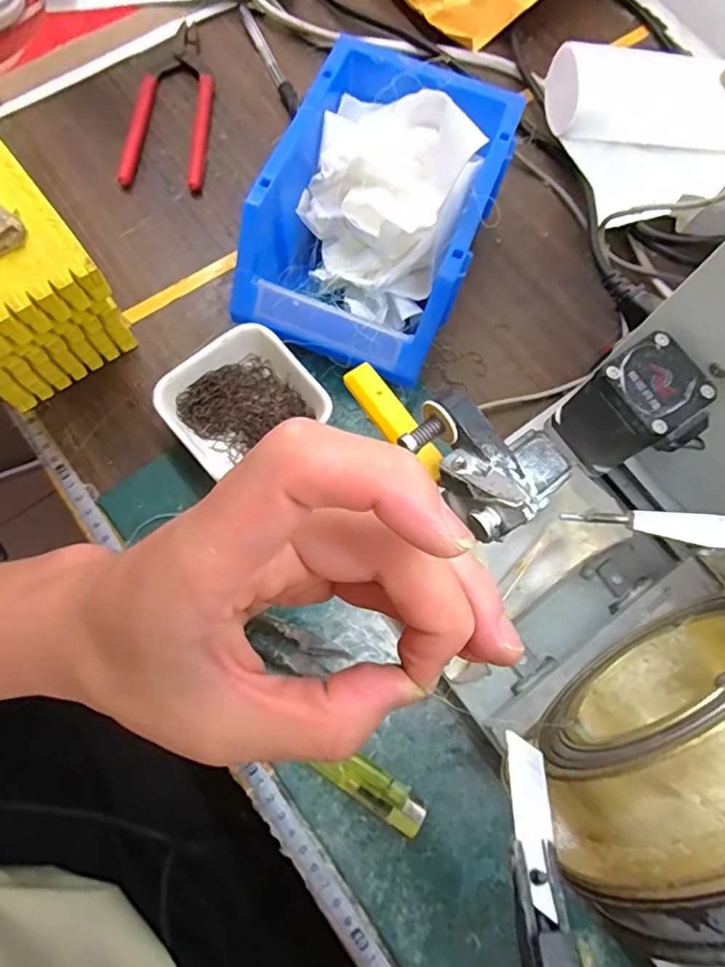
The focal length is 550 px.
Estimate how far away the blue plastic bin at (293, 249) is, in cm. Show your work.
Edges: (428, 62), (315, 353)
Actual size parallel to the image plane ≈ 19.2 cm
Apparent size = √((428 − 315)² + (353 − 62)²) = 312 px
Distance = focal length × actual size / apparent size = 550 × 19.2 / 312 = 33.8 cm
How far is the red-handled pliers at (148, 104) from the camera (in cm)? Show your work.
Edges: (194, 27), (125, 190)
Actual size parallel to the image plane ≈ 13.0 cm
Apparent size = √((194 − 125)² + (190 − 27)²) = 177 px
Distance = focal length × actual size / apparent size = 550 × 13.0 / 177 = 40.4 cm
